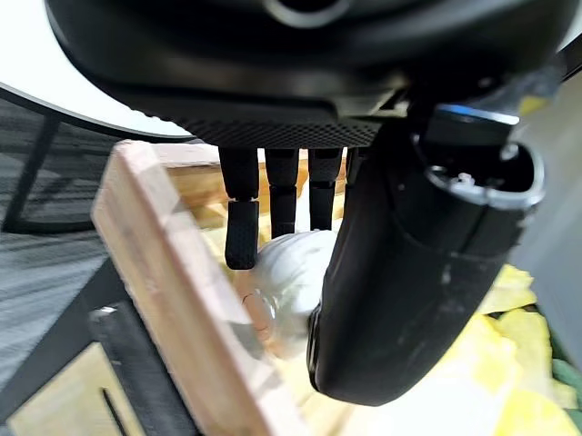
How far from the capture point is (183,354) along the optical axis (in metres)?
0.121

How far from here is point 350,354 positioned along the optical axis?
6.9 cm

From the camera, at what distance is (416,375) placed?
7.1cm

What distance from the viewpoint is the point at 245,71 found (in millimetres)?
48

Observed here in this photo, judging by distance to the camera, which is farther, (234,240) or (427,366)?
(234,240)

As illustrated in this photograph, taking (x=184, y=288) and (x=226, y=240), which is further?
(x=226, y=240)

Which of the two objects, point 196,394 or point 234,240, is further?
point 234,240

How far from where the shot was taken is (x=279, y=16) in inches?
1.57

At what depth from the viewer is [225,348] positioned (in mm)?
104

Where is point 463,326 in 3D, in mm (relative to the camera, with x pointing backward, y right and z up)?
(-62, 36, -22)

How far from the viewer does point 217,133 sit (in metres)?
0.076

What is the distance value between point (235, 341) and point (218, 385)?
2.2cm

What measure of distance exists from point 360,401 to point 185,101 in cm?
8.9

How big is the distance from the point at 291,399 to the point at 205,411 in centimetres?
4.2

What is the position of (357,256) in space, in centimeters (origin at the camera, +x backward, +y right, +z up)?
(-6.0, 1.2, -0.6)

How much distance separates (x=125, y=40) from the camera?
4.3 centimetres

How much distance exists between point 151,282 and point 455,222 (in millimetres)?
125

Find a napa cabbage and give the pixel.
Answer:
(291, 286)
